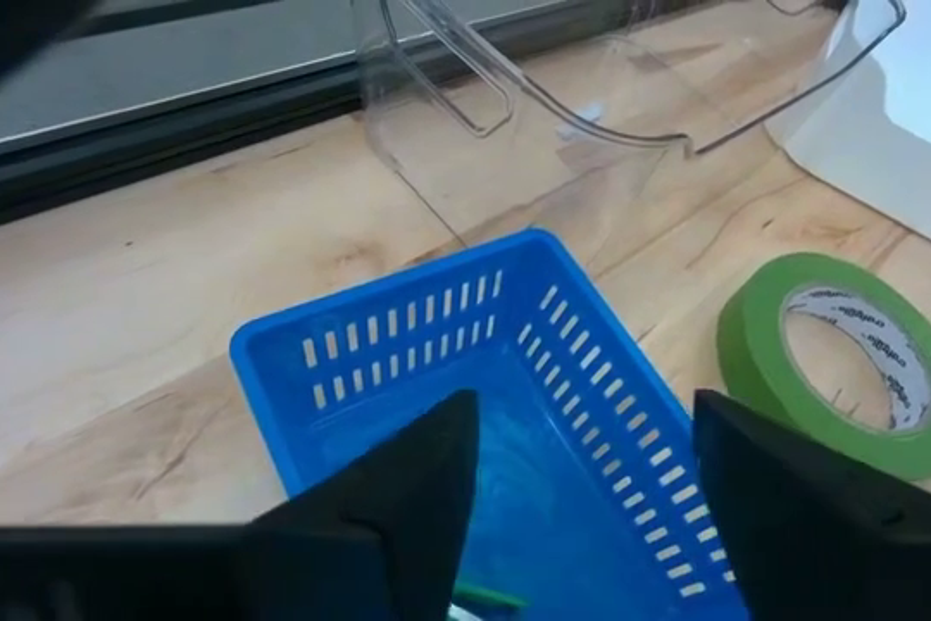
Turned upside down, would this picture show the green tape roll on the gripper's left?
Yes.
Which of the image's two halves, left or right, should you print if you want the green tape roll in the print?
Right.
